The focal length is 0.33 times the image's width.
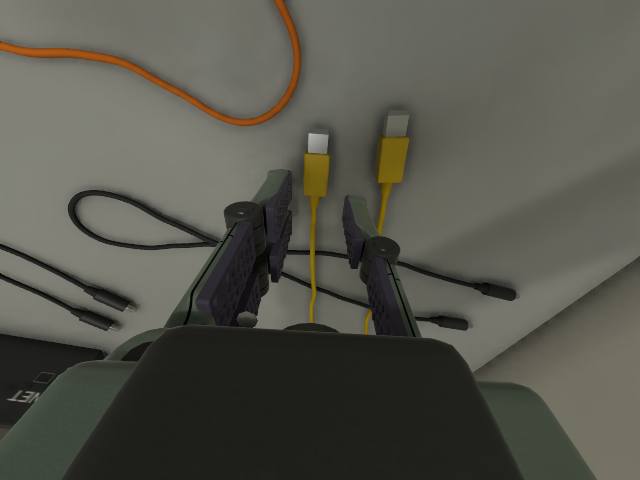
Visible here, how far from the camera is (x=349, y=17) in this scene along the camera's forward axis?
0.115 metres

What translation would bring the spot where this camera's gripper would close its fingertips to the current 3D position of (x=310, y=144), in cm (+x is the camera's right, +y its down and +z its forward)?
(-0.4, -4.7, 0.8)

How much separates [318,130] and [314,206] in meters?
0.049

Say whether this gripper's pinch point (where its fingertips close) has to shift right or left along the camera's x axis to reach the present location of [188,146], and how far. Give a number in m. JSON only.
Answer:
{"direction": "left", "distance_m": 0.085}

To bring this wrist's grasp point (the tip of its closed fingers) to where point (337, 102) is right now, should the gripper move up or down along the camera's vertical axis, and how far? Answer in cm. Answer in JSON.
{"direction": "up", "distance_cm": 7.0}

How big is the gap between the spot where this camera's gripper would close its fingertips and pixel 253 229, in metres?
0.049

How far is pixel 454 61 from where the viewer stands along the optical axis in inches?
4.89

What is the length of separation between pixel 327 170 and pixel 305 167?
0.014 m

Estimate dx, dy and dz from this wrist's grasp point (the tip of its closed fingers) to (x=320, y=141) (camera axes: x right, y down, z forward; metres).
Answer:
(0.002, -0.048, 0.007)

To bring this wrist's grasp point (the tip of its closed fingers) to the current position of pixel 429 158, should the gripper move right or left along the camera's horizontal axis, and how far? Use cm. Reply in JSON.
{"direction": "right", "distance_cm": 7.5}

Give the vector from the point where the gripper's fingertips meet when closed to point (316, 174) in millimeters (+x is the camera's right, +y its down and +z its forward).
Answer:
(0, -31, 16)

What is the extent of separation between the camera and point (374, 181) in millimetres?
163

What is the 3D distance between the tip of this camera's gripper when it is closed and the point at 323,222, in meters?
0.052

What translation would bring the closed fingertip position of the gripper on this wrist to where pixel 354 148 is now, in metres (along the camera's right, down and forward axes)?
(0.024, -0.049, 0.019)

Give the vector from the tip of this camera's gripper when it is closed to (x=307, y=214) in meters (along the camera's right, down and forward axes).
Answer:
(-0.008, -0.009, 0.047)

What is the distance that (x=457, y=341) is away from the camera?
0.900ft

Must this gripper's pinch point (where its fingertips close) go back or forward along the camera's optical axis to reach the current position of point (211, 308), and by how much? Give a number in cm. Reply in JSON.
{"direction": "back", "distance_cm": 7.5}

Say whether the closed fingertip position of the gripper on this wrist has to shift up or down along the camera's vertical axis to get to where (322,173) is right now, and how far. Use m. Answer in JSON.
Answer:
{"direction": "up", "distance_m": 0.031}

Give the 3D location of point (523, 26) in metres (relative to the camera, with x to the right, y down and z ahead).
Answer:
(0.102, -0.107, 0.116)
